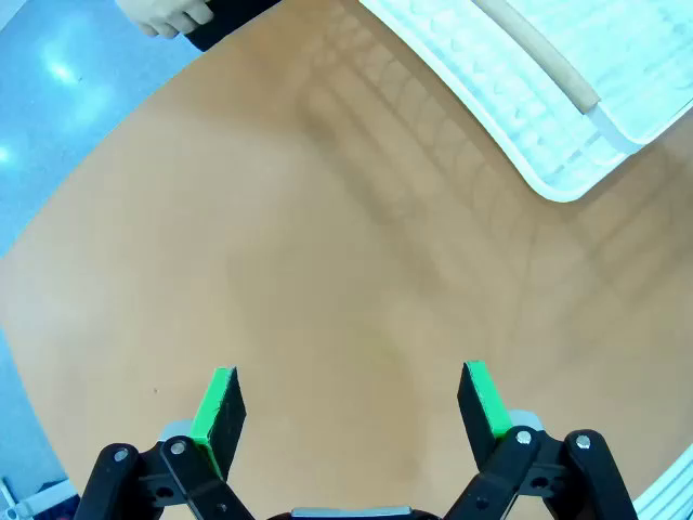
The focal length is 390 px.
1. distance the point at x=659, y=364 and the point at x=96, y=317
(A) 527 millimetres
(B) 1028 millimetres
A
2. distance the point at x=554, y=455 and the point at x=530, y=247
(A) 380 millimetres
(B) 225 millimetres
B
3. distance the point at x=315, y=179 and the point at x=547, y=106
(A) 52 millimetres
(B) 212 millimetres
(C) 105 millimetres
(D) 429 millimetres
B
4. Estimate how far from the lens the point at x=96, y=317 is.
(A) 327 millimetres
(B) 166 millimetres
A
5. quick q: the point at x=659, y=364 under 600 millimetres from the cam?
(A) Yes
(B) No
A
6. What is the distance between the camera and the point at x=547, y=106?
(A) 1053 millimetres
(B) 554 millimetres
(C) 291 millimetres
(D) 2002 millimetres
C
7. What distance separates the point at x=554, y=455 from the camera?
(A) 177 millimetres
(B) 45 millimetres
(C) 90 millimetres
C
